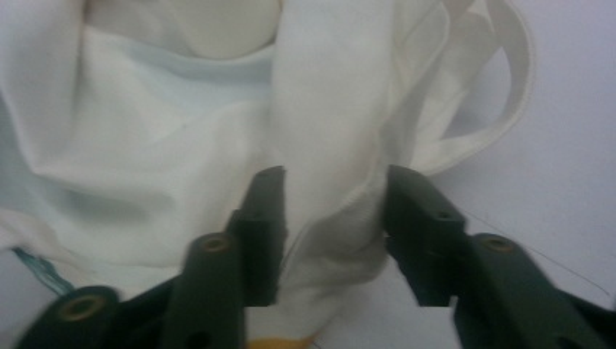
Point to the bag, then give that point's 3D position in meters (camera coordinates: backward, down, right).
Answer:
[146,167], at (-0.164, -0.003, -0.084)

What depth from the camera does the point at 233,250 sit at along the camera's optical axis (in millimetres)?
67

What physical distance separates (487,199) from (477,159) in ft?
0.082

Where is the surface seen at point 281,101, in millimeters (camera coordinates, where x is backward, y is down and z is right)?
(-130, -30, -11)

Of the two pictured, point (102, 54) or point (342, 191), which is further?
point (102, 54)

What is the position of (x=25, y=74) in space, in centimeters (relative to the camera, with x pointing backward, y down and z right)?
(-14.8, -4.7, -13.3)

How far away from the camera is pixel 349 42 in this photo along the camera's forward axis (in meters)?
0.125

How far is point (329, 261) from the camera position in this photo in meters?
0.102

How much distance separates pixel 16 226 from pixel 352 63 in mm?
172

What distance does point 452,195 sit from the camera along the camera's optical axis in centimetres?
17.1

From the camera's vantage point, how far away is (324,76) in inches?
4.93

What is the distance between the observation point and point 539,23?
0.227 m

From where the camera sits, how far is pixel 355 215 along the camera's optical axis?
0.094 metres

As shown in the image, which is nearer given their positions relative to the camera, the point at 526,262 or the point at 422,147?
the point at 526,262

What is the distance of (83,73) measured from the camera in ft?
0.617

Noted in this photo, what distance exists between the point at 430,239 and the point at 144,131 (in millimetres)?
165

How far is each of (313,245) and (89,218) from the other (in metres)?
0.130

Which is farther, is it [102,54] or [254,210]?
[102,54]
